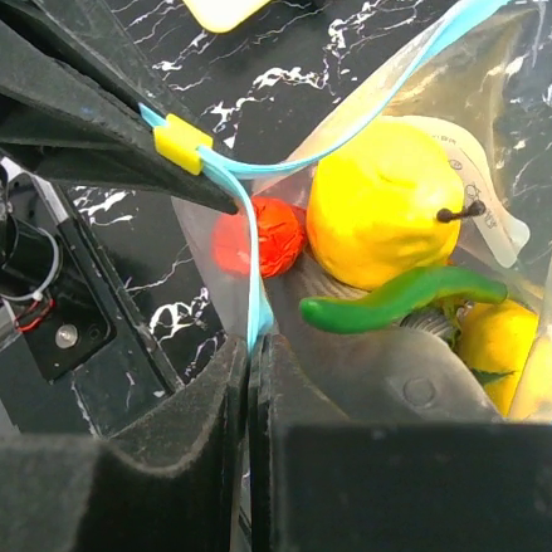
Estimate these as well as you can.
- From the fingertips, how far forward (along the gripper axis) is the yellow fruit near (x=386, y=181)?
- 3.1 in
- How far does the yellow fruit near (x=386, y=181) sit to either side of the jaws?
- 1.9 in to the right
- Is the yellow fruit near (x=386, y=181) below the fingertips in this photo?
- no
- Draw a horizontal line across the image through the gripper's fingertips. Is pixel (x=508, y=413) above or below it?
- below
